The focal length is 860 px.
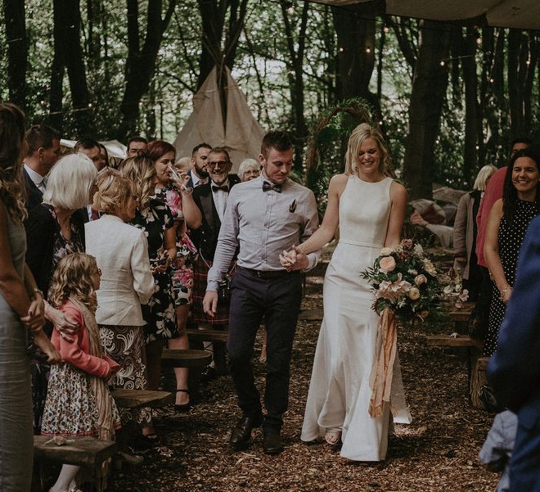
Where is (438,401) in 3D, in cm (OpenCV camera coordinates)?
(159, 147, 810)

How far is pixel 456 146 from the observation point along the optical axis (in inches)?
1192

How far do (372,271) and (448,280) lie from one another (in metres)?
0.75

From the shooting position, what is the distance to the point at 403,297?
6.08m

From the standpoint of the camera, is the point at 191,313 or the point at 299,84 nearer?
the point at 191,313

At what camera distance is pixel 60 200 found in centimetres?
519

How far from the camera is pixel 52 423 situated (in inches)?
200

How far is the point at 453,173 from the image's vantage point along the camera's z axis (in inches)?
1163

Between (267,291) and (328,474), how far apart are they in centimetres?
137

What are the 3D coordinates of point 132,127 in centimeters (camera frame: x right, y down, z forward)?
(-326, -282, 2053)

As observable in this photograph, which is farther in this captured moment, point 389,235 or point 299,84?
point 299,84

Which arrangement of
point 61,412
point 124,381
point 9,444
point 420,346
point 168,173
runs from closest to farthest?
point 9,444 < point 61,412 < point 124,381 < point 168,173 < point 420,346

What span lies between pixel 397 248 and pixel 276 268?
2.92ft

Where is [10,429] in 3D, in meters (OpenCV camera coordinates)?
(-1.13, 0.80, 3.76)

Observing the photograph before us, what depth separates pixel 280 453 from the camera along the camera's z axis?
640 centimetres

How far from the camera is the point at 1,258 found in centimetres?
362

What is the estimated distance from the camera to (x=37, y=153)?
6.29 metres

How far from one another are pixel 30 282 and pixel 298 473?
9.14 ft

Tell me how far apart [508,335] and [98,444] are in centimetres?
296

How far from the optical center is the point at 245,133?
55.1 feet

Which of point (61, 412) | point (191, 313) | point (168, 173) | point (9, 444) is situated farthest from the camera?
point (191, 313)

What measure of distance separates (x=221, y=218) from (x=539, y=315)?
6.72 meters
